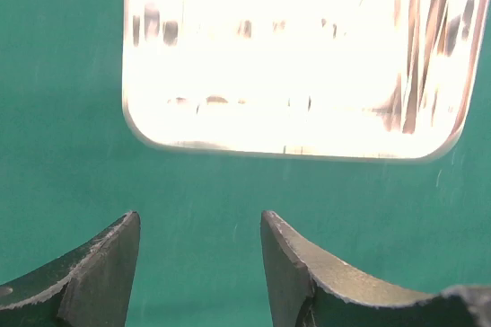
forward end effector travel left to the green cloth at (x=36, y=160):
8.9 cm
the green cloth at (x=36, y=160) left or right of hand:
Left
